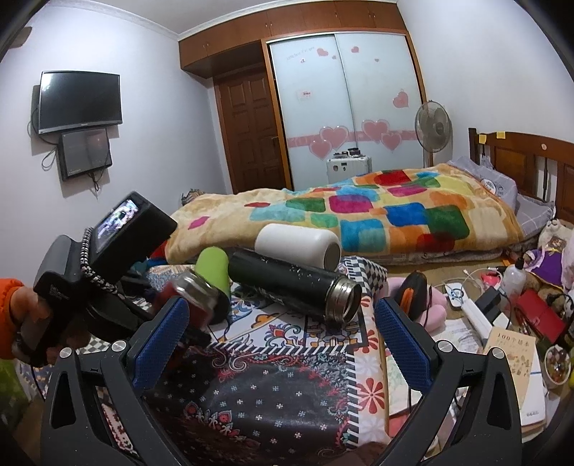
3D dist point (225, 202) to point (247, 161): 2.086 m.
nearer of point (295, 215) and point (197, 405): Point (197, 405).
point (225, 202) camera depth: 0.988 m.
